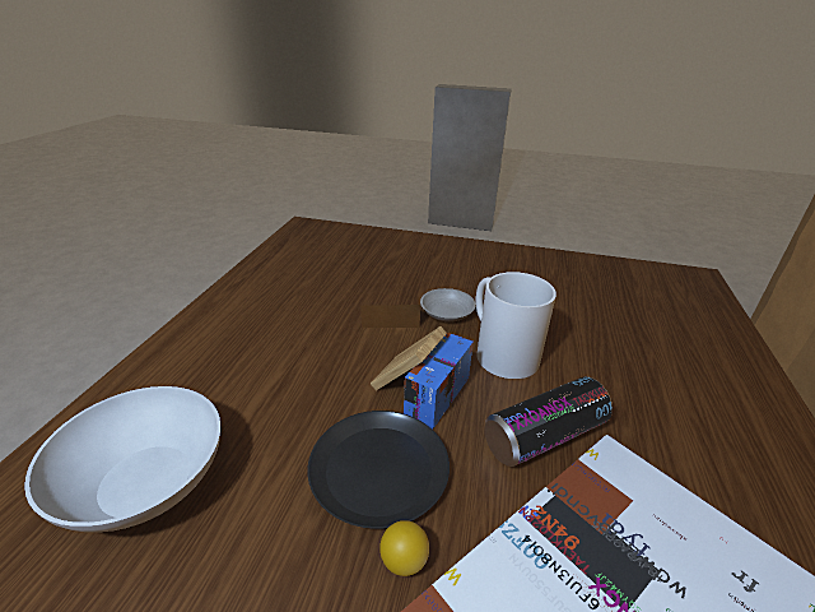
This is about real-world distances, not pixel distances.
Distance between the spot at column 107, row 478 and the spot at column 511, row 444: 38 centimetres
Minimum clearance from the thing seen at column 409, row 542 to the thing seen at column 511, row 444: 11 centimetres
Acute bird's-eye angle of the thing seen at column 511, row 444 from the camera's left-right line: 28 degrees
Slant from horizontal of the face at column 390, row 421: 30 degrees
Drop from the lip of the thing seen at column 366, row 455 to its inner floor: 1 centimetre
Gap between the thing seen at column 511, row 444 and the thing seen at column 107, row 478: 26 centimetres
